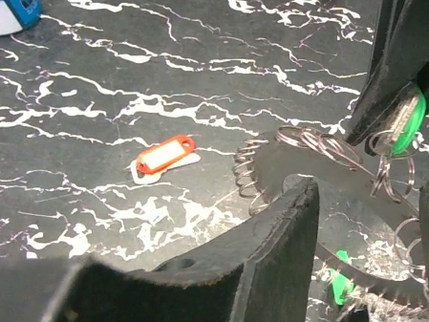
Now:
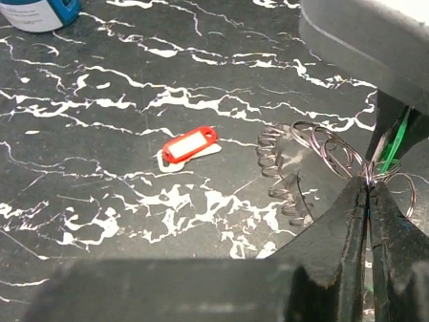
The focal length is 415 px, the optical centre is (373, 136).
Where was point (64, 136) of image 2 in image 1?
[25, 147]
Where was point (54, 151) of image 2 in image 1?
[15, 164]
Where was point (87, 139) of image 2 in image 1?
[52, 150]
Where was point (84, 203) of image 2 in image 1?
[50, 220]
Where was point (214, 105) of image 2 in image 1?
[191, 113]
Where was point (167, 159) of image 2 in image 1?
[142, 170]
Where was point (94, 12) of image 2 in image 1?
[57, 15]
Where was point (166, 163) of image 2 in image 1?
[141, 175]
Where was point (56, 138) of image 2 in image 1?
[17, 149]
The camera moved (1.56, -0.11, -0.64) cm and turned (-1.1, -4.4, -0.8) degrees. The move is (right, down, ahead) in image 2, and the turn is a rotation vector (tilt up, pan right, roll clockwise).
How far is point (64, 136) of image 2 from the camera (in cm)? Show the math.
In image 1: (25, 147)
Lens distortion: too large to triangulate
Estimated depth ≈ 35.9 cm
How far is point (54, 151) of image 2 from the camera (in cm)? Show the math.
In image 1: (15, 164)
Lens distortion: too large to triangulate
Estimated depth ≈ 35.2 cm
